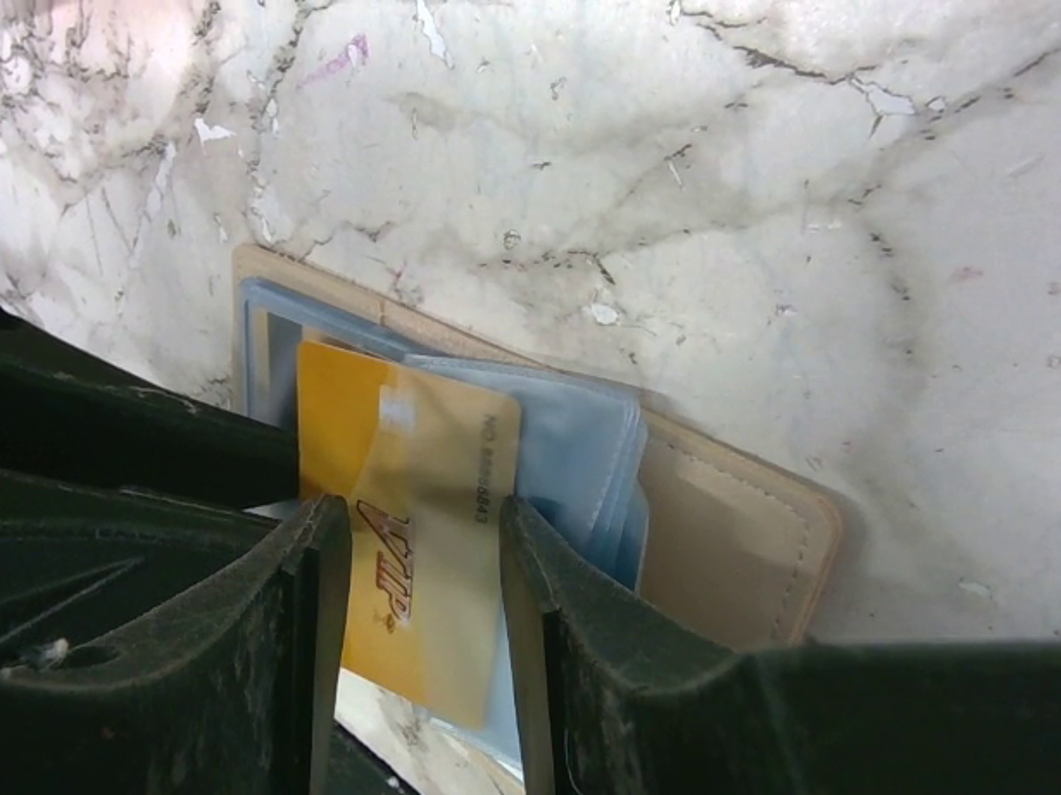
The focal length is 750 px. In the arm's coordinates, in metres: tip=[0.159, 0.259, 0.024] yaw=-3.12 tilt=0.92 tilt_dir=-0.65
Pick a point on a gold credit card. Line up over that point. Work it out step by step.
Gold credit card: at (406, 431)
Spot straight below the gripper: (452, 500)
Offset right in the image ≈ -0.012 m
Offset up in the image ≈ 0.012 m
Image right, in the arm's axes = (cos(yaw), sin(yaw)) = (cos(-3.12), sin(-3.12)) = (-1.000, -0.022)
Image up, in the arm's axes = (-sin(yaw), cos(yaw)) = (0.022, -1.000)
Move = offset right · image right + offset up · image up = -0.012 · (-1.000, -0.022) + 0.012 · (0.022, -1.000) = (0.012, -0.012) m
Target = tip + move = (0.159, 0.259) + (0.012, -0.012) = (0.171, 0.247) m
Length of the move = √(0.012² + (-0.012)²) = 0.017 m
Lined up before the move (within 0.02 m)? 0.017 < 0.02, so yes
